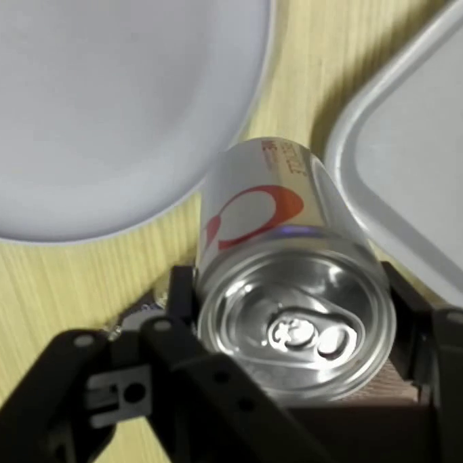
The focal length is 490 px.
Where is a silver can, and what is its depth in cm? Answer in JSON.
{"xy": [297, 316], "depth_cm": 14.0}
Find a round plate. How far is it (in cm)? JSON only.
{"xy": [41, 116], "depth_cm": 28.6}
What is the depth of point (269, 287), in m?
0.140
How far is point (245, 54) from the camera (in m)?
0.260
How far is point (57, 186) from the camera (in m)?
0.309
